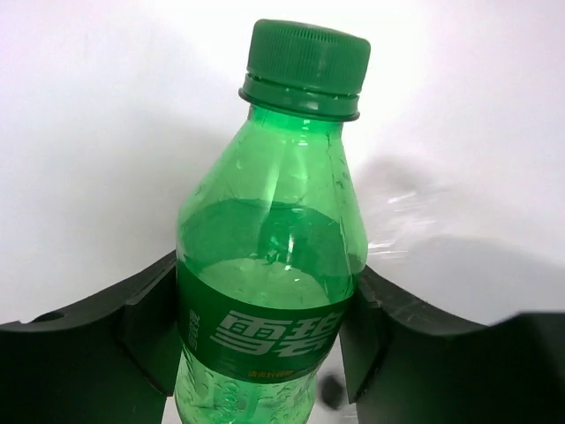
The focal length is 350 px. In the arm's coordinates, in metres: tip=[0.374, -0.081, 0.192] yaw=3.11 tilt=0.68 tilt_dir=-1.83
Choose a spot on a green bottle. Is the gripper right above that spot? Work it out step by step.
Green bottle: pixel (271, 238)
Going straight down, the gripper lands at: (263, 254)
Offset right in the picture ≈ -0.006 m (as if seen from straight overhead; perspective puts the point's pixel right of the landing spot)
Offset up in the picture ≈ 0.025 m
Picture right, in the arm's axes = (cos(yaw), sin(yaw)) = (cos(3.11), sin(3.11)) = (-1.000, 0.032)
Picture up, in the arm's axes = (-sin(yaw), cos(yaw)) = (-0.032, -1.000)
Move = offset right × picture right + offset up × picture up = -0.006 × (-1.000, 0.032) + 0.025 × (-0.032, -1.000) = (0.005, -0.025) m
Target = tip + move = (0.374, -0.081) + (0.005, -0.025) = (0.379, -0.106) m
Distance to move = √(0.005² + (-0.025)²) = 0.025 m
Lined up (within 0.02 m)? 0.025 ≥ 0.02, so no
